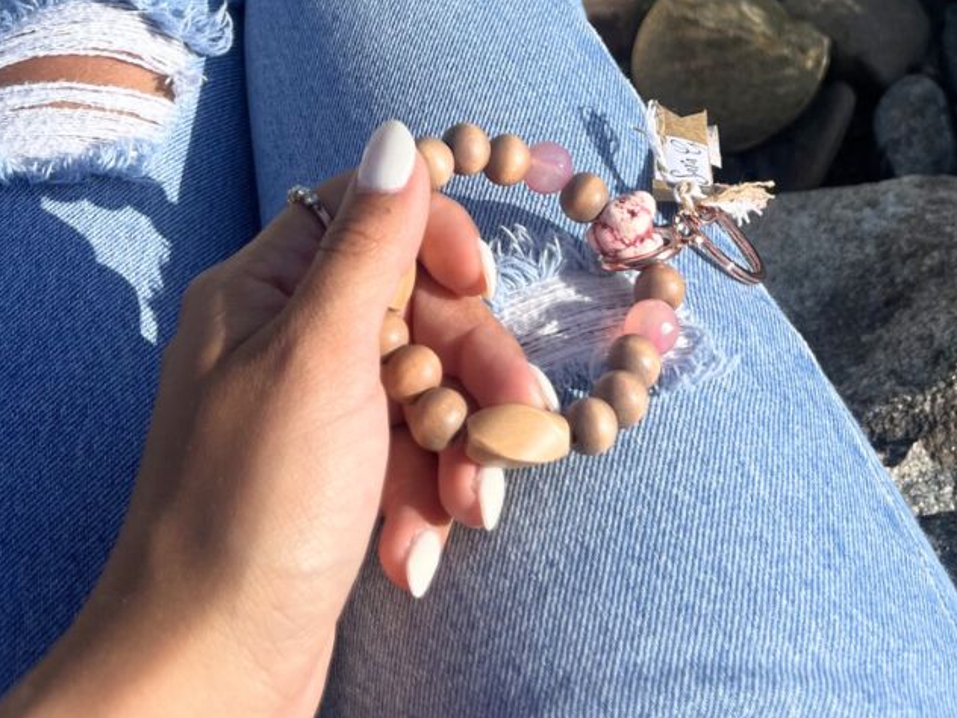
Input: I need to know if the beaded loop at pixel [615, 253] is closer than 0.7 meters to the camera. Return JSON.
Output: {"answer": true}
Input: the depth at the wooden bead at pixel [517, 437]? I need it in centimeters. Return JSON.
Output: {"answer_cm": 49.1}
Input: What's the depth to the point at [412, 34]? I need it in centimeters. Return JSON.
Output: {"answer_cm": 59.2}
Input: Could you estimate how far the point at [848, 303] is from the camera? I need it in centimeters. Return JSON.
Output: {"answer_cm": 65.2}
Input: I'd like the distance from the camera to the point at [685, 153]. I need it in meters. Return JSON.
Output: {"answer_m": 0.570}
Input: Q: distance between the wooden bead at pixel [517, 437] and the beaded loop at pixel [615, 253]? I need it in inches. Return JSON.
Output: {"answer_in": 2.9}
